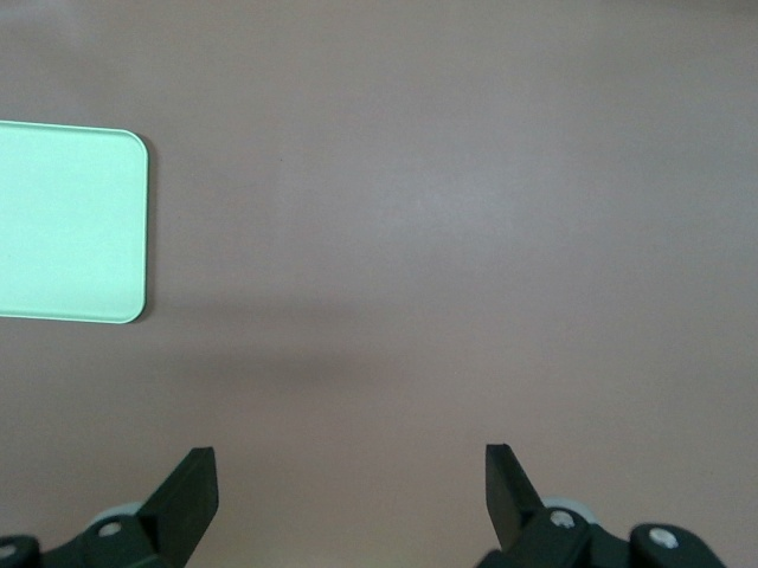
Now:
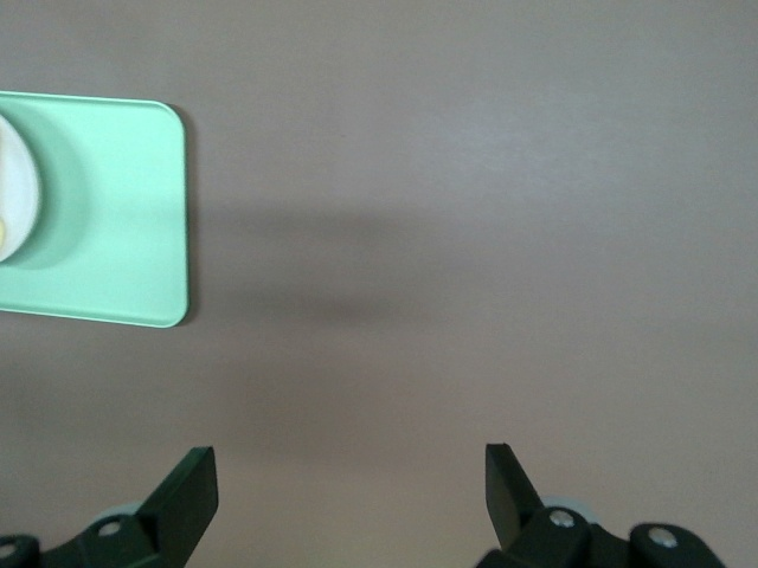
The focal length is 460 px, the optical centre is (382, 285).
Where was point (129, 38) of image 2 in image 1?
[104, 81]
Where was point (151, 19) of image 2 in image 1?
[123, 67]
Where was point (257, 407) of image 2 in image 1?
[201, 396]
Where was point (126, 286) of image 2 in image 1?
[83, 288]
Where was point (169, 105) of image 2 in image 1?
[136, 134]
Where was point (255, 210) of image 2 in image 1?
[205, 221]
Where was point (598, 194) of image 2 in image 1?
[476, 209]
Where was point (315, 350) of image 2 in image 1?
[254, 341]
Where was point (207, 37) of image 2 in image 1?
[171, 83]
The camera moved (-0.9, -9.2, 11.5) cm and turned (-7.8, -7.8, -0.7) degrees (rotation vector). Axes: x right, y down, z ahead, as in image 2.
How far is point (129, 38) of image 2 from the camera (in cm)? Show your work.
Match in image 1: (104, 81)
Lens distortion: small
Corrected for the turn = (104, 81) rotated by (7.8, 7.8, 0.7) degrees = (170, 16)
Shift in x = 170 - 129 = 41 px
Pixels from centre = 170 - 382 = -212 px
Depth = (focal length · move right - pixels from centre · move ahead) / shift = (460 · (-0.9) - (-212) · 11.5) / 41 = (-414 - (-2438)) / 41 = 2024 / 41 = 49.4 cm
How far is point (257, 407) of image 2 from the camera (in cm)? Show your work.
Match in image 1: (201, 396)
Lens distortion: small
Corrected for the turn = (201, 396) rotated by (7.8, 7.8, 0.7) degrees = (272, 326)
Shift in y = 326 - 407 = -81 px
Pixels from centre = 326 - 285 = 41 px
Depth = (focal length · move down - pixels from centre · move ahead) / shift = (460 · (-9.2) - 41 · 11.5) / (-81) = (-4232 - 471.5) / (-81) = -4703.5 / (-81) = 58.1 cm
